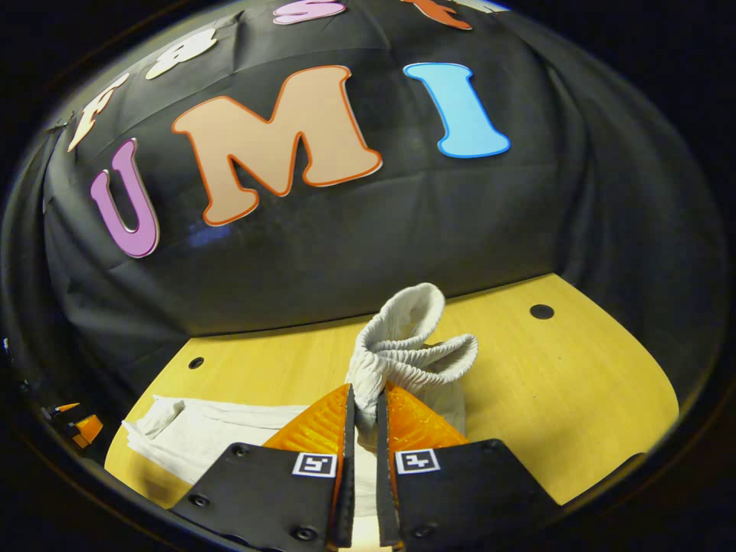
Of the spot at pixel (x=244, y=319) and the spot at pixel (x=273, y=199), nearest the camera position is the spot at pixel (x=273, y=199).
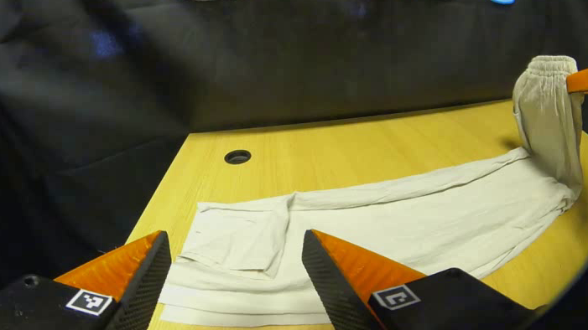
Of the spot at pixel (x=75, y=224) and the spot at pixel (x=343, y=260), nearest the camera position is the spot at pixel (x=343, y=260).
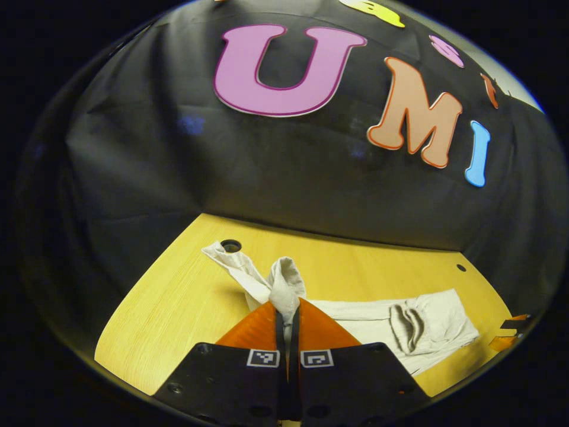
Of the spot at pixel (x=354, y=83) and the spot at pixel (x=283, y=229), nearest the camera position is the spot at pixel (x=354, y=83).
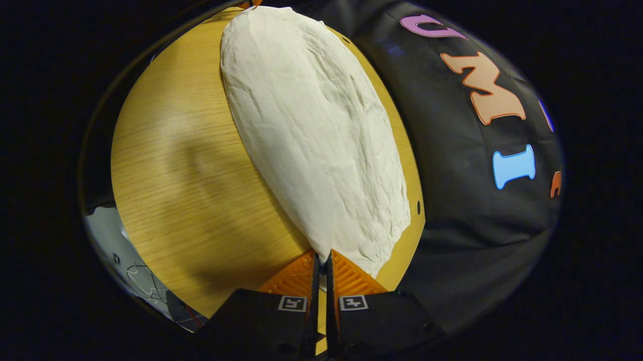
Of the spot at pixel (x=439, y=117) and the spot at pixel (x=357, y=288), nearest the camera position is the spot at pixel (x=357, y=288).
